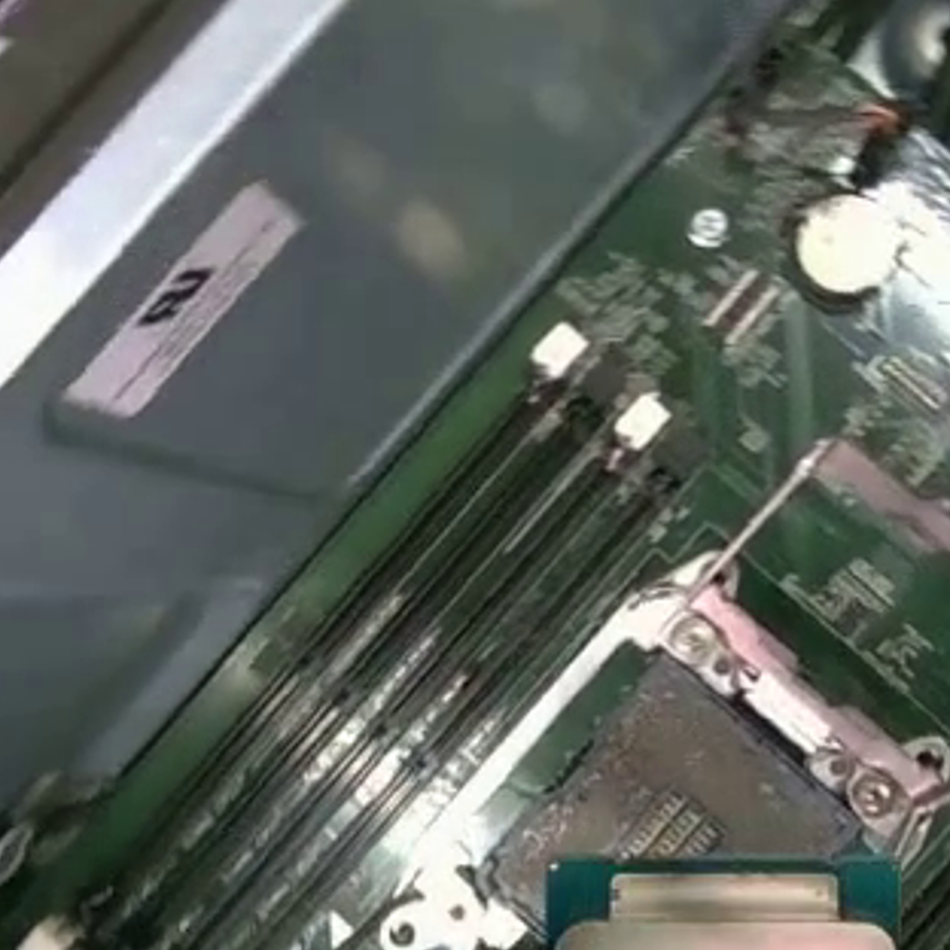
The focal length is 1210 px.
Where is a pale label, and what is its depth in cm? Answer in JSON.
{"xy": [187, 309], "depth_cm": 13.1}
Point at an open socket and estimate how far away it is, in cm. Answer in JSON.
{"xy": [674, 771], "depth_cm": 23.7}
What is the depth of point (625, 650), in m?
0.239
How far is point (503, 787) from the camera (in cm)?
23.9
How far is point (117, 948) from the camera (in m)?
0.230
